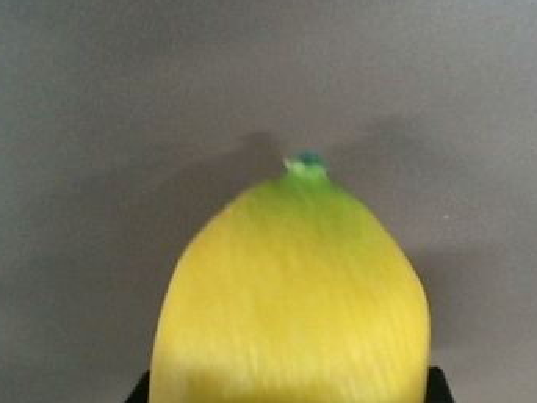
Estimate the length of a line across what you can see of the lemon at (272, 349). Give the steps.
True span ≈ 5.9 cm
Edge pixels: (154, 349), (428, 349)
Apparent span = 428 − 154 = 274 px
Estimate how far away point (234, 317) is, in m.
0.122
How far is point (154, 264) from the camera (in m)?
0.173
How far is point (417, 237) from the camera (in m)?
0.172
